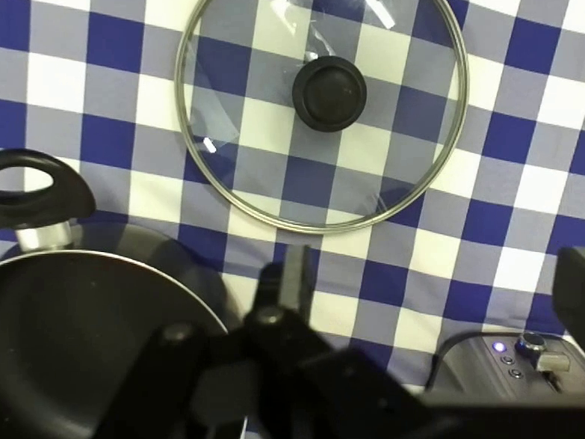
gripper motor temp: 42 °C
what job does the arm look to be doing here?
It looks like a cookware task, probably putting the lid on the pan or moving one of them.
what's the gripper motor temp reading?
42 °C
depth of the spot at (554, 362)
Roughly is fine.
Roughly 18 in.
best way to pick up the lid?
Grip the black center knob and lift straight up.
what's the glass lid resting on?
The glass lid is lying on a blue and white checkered cloth.
From the camera, how far is the spot at (529, 345)? Roughly is fine.
Roughly 19 in.
